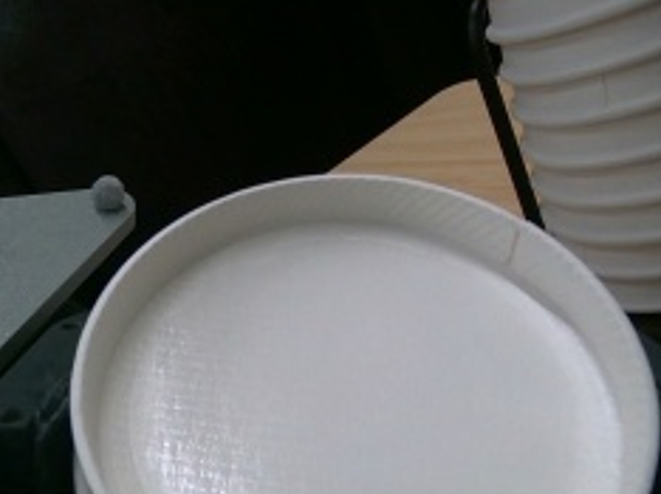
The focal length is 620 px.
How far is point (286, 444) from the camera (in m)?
0.067
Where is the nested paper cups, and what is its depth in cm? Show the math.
Location: (362, 438)
Edge pixels: (72, 412), (656, 412)
Size in pixels = 656 - 72 = 584 px
Actual size ≈ 6.2 cm
Distance = focal length × actual size / size in pixels = 620 × 6.2 / 584 = 6.6 cm
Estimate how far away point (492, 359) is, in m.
0.075
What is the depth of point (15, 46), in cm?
103.4
